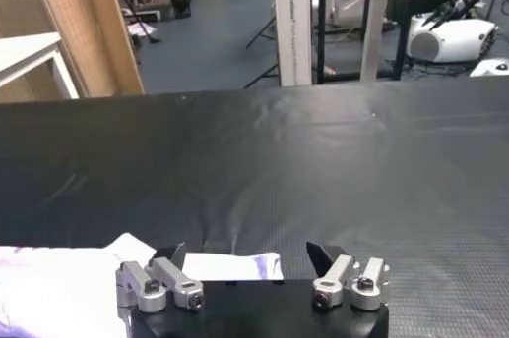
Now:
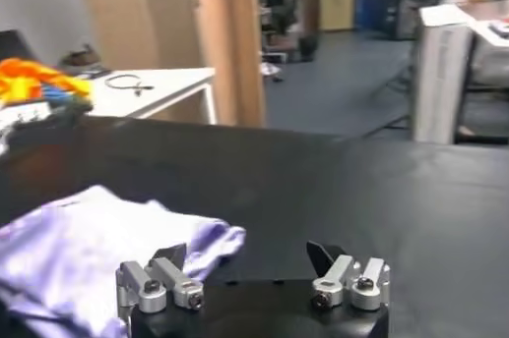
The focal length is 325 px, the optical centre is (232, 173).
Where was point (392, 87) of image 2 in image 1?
[265, 36]
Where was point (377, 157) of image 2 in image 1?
[222, 110]
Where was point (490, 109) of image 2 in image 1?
[347, 48]
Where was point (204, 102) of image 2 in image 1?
[56, 74]
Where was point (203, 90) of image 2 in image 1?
[51, 60]
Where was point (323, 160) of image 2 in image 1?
[167, 123]
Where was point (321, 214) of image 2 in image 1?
[159, 185]
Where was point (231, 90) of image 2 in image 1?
[99, 57]
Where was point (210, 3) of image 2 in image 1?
out of view
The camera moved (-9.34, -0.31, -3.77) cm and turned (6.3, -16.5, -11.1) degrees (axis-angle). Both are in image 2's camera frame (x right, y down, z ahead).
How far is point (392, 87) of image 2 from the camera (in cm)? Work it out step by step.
Same point in image 1: (265, 36)
Lens distortion: small
Without the rotation = (265, 36) rotated by (-6.3, 16.5, 11.1) degrees = (386, 85)
Parallax in x = 386 - 392 = -6 px, too small to triangulate
Estimated depth ~ 332.1 cm
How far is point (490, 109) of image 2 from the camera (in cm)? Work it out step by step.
Same point in image 1: (347, 48)
Lens distortion: small
Without the rotation = (347, 48) rotated by (-6.3, 16.5, 11.1) degrees = (484, 107)
Parallax in x = 484 - 490 = -6 px, too small to triangulate
Estimated depth ~ 248.7 cm
